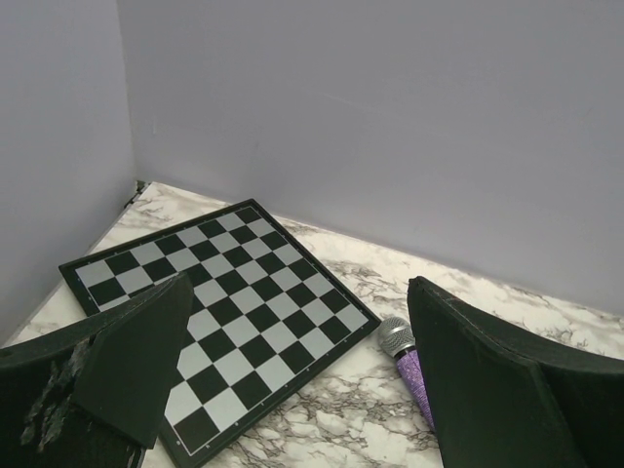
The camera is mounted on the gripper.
Looking at the image, how far left or right of the fingertips is the chessboard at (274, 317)? Give it in metres. No need to be exact. Answer in JSON. Use signs: + is right. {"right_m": -0.05}
If the end effector travels 0.11 m straight along where it's pointed, does it stop short of the chessboard? Answer in JSON. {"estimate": true}
